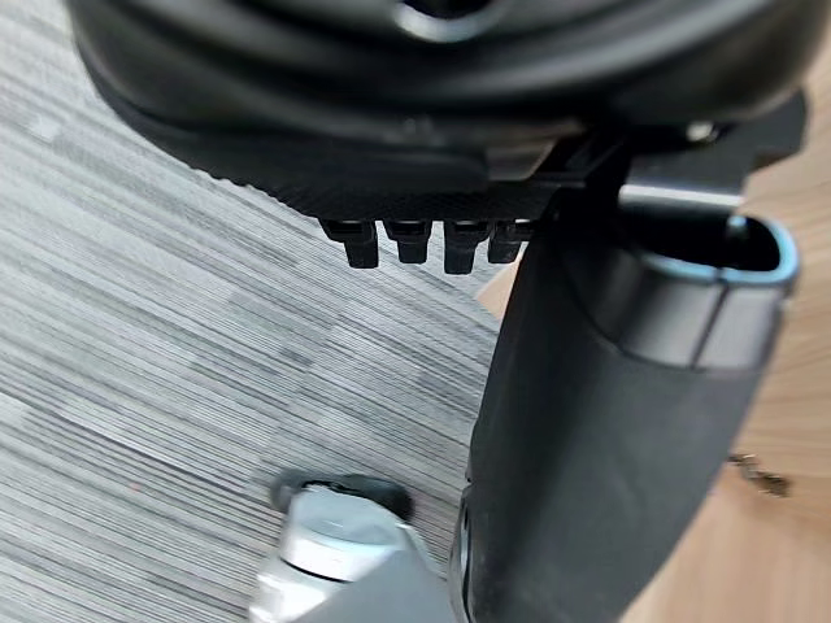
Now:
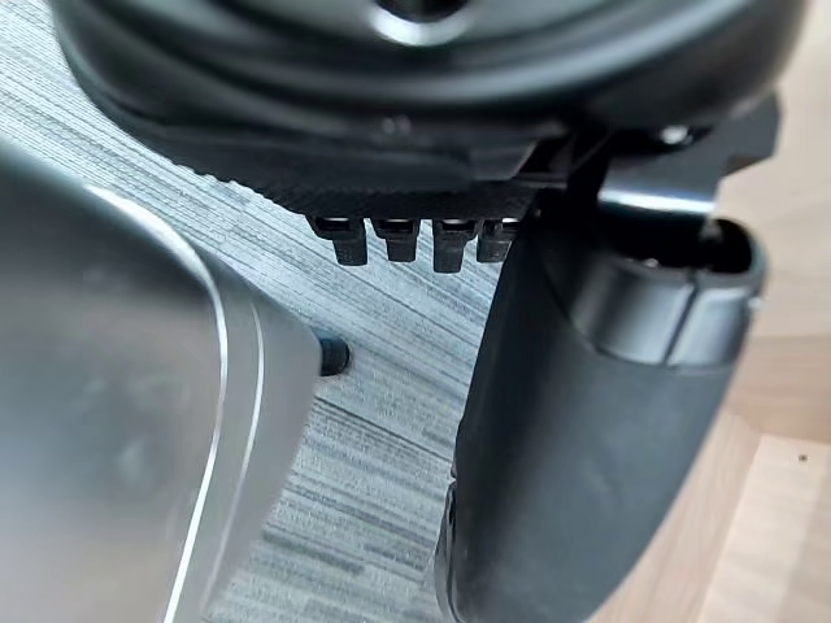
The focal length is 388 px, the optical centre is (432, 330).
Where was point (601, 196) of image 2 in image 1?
moved
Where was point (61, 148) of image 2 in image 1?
[148, 335]
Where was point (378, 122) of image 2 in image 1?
on the gripper
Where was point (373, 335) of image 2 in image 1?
[432, 479]
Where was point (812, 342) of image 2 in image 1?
out of view
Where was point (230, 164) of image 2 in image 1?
on the gripper
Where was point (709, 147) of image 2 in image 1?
on the gripper
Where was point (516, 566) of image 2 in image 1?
moved
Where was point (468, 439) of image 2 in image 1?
on the gripper
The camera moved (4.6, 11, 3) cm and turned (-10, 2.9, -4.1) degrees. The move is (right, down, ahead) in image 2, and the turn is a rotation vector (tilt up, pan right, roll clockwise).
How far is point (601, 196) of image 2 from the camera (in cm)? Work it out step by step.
Match in image 1: it moved, so can't triangulate
Depth by eye ≈ 4.9 cm
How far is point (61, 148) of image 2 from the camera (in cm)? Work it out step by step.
Match in image 1: (148, 335)
Lens distortion: small
With the camera's turn undone = (148, 335) rotated by (10, -2.9, 4.1) degrees = (114, 243)
Disparity in y = 243 - 148 = 95 px
Pixels from centre = 243 - 330 = -87 px
Depth = (focal length * move down - pixels from centre * move ahead) / disparity = (388 * 11 - (-87) * 3) / 95 = (4268 - (-261)) / 95 = 4529 / 95 = 47.7 cm
